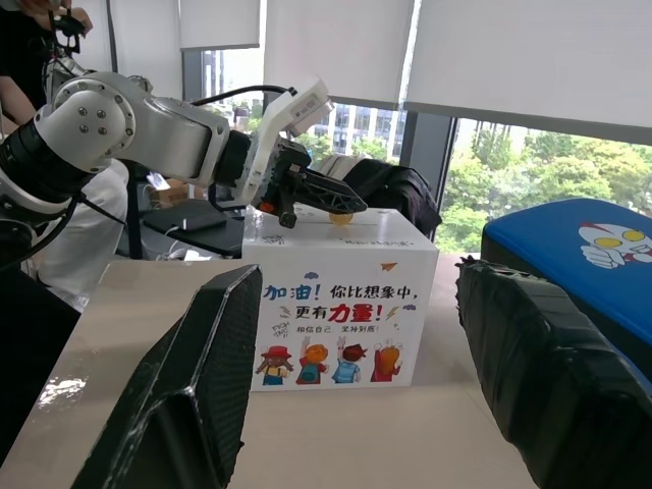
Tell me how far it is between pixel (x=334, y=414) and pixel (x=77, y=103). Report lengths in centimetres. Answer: 31.2 cm
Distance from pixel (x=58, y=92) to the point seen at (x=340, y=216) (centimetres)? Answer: 23.7 cm
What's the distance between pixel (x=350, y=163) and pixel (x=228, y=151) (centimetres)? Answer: 74.6 cm
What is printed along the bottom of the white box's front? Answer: Four cartoon children seen from behind
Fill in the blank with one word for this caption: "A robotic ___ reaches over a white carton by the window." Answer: Arm
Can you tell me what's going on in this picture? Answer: A silver and black robot arm reaches over a white box with Chinese writing on a table near large windows, while two black gripper fingers frame the view from the front.
